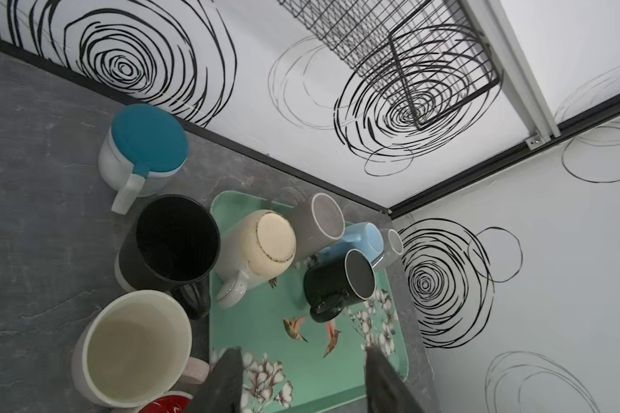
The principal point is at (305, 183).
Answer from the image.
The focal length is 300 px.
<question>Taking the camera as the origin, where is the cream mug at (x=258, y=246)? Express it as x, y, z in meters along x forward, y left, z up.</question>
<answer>(0.370, 0.057, -0.065)</answer>
